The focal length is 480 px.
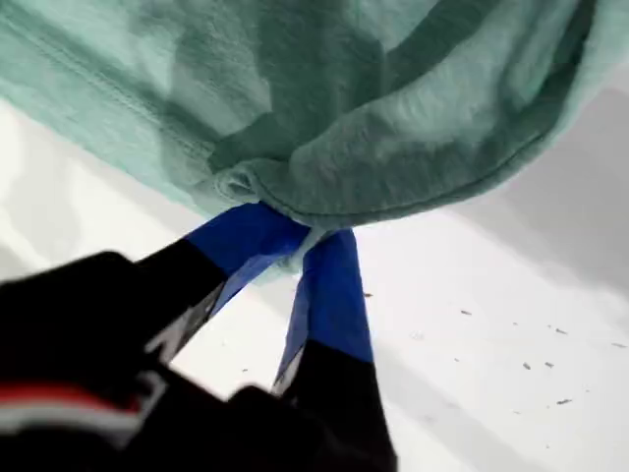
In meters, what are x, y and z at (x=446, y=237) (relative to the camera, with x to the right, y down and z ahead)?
(0.049, 0.000, 0.175)

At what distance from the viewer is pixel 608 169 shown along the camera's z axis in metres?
0.138

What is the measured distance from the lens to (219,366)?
297mm

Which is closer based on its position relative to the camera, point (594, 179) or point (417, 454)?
point (594, 179)

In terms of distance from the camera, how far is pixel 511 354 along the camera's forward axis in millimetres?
200

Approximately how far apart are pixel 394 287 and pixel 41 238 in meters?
0.212

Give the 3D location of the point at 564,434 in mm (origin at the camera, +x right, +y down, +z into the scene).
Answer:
(114, 89, 219)

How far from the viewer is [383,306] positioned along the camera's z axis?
0.689 feet

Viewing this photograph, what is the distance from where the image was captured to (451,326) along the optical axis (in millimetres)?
203

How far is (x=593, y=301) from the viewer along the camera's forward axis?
0.555 ft

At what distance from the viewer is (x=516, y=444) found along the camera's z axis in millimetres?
237

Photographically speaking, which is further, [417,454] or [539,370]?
[417,454]

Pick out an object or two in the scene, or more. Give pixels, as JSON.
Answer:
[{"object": "t-shirt", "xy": [393, 98]}]

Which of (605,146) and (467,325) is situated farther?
(467,325)

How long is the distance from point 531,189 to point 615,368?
0.087 m

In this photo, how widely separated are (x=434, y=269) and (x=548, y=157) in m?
0.060

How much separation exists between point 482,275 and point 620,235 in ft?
0.152

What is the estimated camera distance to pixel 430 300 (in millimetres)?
198
